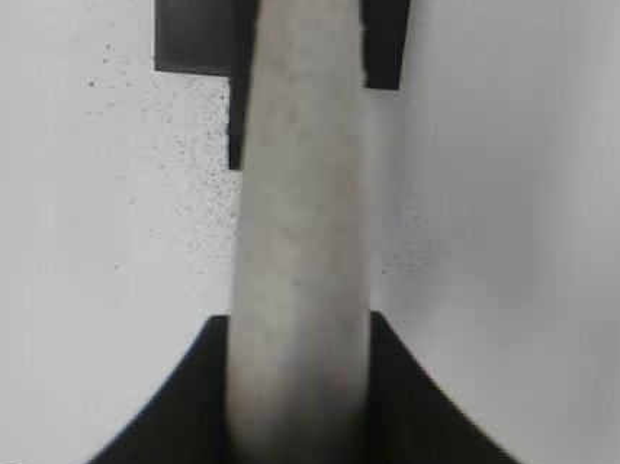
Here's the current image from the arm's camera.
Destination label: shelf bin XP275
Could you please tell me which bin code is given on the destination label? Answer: The bin code given is XP275.
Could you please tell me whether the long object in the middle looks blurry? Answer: Yes, the long object in the middle looks blurry.
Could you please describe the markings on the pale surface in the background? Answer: It is scattered with many small dark specks.
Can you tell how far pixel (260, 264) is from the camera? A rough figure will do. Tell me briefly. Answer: Measured from the camera, pixel (260, 264) is 9 cm away.
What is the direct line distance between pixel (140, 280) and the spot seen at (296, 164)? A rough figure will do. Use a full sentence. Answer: The direct distance between pixel (140, 280) and the spot seen at (296, 164) works out to 18 cm.
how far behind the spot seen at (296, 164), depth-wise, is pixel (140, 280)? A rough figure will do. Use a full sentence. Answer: The distance from the camera to pixel (140, 280) minus the distance to the spot seen at (296, 164) comes out to 17 cm.
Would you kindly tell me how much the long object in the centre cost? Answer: Sorry, I can't tell from the photo.
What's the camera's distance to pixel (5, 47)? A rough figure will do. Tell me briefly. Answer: From the lens, pixel (5, 47) is about 22 cm away.
